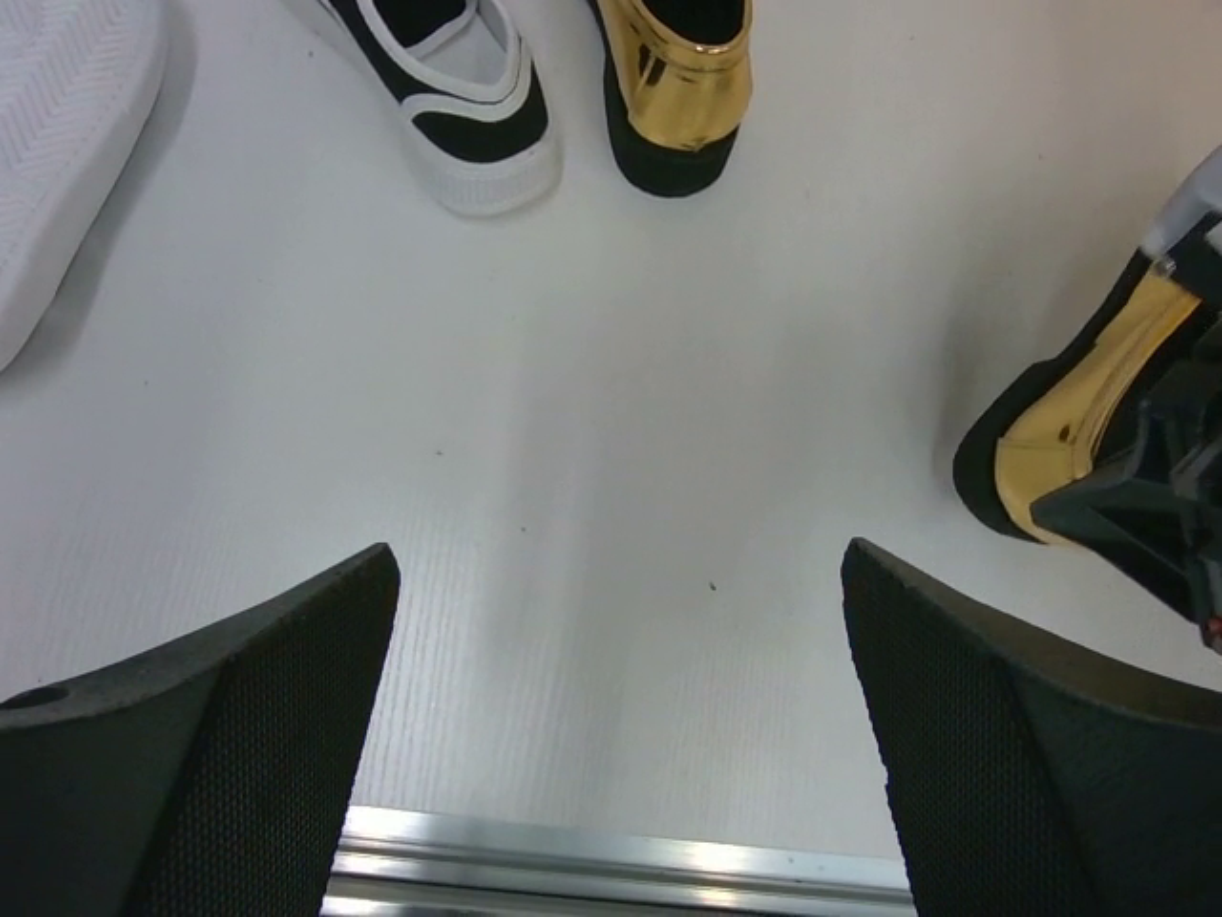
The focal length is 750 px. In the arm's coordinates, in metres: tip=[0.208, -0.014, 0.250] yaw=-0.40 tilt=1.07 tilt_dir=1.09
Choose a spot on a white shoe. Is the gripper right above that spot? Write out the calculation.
White shoe: at (482, 109)
Going straight down, the gripper lands at: (549, 584)
Error right in the image ≈ -0.040 m
Error up in the image ≈ 0.217 m
Image right, in the arm's axes = (cos(yaw), sin(yaw)) = (cos(-0.40), sin(-0.40)) = (0.921, -0.389)
Image up, in the arm's axes = (-sin(yaw), cos(yaw)) = (0.389, 0.921)
Move = error right · image right + error up · image up = -0.040 · (0.921, -0.389) + 0.217 · (0.389, 0.921) = (0.048, 0.215) m
New position = tip + move = (0.208, -0.014) + (0.048, 0.215) = (0.256, 0.201) m
Length of the move = √(0.048² + 0.215²) = 0.220 m
Lined up (within 0.02 m)? 0.220 ≥ 0.02, so no
